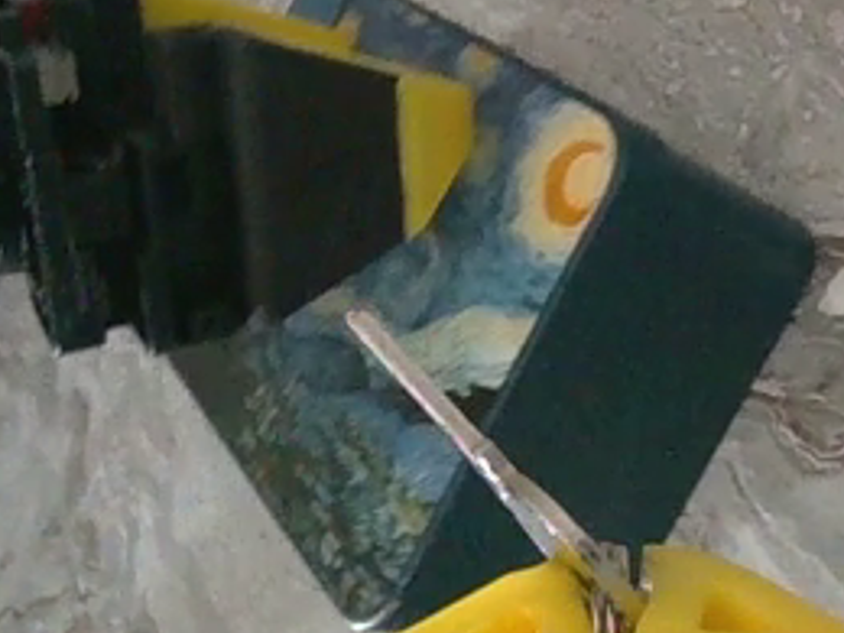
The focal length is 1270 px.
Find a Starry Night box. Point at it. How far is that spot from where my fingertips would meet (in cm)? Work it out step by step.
Where the fingertips would meet: pixel (612, 630), depth ≈ 9.3 cm
Starry Night box: pixel (598, 293), depth ≈ 27.3 cm
Ahead = object depth - fingertip depth = 27.3 - 9.3 = 18.0 cm
Right of the fingertips ≈ -0.1 cm
Down from the fingertips ≈ -0.5 cm
Straight-line distance = √(ahead² + right² + down²) = √(18.0² + (-0.1)² + (-0.5)²) = 18.0 cm
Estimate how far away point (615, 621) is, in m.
0.08
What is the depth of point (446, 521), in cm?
27.0
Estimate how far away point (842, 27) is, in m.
0.34
